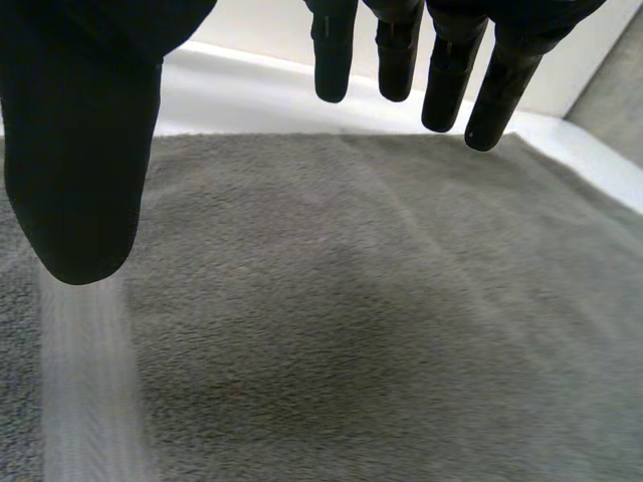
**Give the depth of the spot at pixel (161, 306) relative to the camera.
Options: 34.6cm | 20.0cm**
20.0cm

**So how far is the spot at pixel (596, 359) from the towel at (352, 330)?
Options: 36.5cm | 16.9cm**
16.9cm

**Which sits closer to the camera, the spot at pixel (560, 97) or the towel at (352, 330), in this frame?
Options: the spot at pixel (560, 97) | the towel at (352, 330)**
the towel at (352, 330)

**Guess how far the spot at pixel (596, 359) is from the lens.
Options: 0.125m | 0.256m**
0.256m

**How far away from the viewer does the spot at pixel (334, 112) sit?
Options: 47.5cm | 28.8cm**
47.5cm

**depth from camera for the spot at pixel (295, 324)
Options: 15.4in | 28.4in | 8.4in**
8.4in

